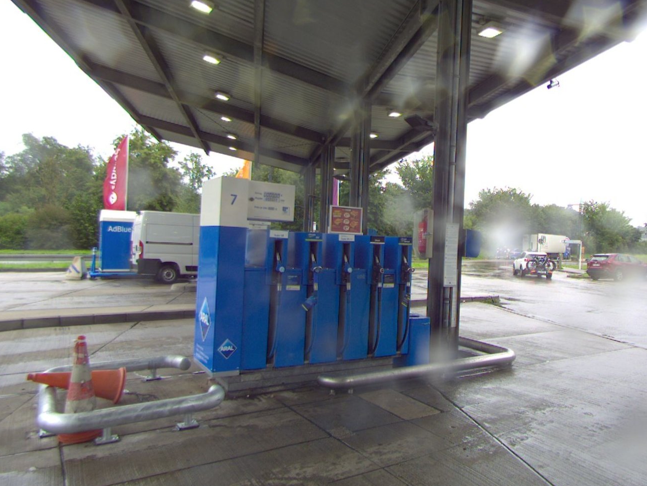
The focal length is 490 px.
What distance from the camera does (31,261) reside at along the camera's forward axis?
2365 centimetres

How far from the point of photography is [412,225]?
625 centimetres

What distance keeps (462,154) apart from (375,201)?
4711 cm

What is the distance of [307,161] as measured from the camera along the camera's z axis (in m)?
23.2

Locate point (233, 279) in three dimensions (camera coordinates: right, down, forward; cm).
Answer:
(-84, 33, 474)

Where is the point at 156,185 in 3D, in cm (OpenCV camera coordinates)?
(-1470, -492, 4503)

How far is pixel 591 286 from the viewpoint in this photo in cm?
2911

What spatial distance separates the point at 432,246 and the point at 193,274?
309 centimetres

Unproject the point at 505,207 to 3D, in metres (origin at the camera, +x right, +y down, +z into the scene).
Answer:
(27.52, -5.17, 72.69)

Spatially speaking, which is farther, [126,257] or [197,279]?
[126,257]

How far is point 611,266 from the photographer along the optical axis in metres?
28.4

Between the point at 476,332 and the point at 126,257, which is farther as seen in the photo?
the point at 126,257

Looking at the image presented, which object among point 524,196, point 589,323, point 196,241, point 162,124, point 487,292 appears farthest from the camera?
point 524,196

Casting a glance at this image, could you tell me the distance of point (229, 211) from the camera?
472 cm

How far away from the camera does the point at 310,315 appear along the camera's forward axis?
16.6ft

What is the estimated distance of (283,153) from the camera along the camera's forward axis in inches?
909

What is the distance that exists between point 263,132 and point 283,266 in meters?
15.6

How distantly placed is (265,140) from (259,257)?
1734 centimetres

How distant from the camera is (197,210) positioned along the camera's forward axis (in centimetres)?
490

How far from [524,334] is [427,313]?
2650mm

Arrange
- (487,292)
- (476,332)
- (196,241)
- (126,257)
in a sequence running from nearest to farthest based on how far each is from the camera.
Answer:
(196,241) → (476,332) → (487,292) → (126,257)

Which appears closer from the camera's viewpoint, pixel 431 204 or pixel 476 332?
pixel 431 204

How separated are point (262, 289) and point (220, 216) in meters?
0.80
